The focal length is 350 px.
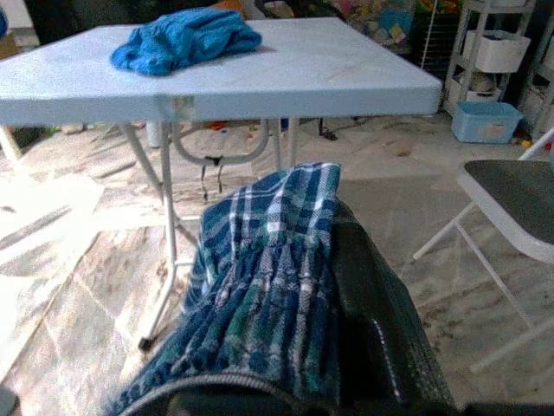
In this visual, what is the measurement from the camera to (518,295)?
3.550 feet

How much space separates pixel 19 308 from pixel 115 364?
425 millimetres

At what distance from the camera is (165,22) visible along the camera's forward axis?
60.0 centimetres

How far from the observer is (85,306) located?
1.098 metres

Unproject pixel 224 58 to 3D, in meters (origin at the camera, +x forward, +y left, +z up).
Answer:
(0.644, 0.094, 0.267)

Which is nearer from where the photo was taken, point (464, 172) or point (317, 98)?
point (317, 98)

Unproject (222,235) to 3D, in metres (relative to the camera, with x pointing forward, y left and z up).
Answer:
(0.102, 0.015, -0.009)

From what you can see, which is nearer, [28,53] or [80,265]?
[28,53]

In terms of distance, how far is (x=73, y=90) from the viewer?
19.71 inches

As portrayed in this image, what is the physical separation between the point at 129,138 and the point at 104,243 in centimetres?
69.1

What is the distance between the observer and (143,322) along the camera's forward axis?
3.410ft

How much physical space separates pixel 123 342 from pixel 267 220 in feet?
3.530

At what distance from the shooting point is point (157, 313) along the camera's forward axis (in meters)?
0.994

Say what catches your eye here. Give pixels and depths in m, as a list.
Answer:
- plaid garment [255, 269]: 0.072 m

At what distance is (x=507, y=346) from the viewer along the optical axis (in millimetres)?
811

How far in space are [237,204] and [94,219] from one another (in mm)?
1558

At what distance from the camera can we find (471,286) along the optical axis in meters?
1.108

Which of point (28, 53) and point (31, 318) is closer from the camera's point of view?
point (28, 53)
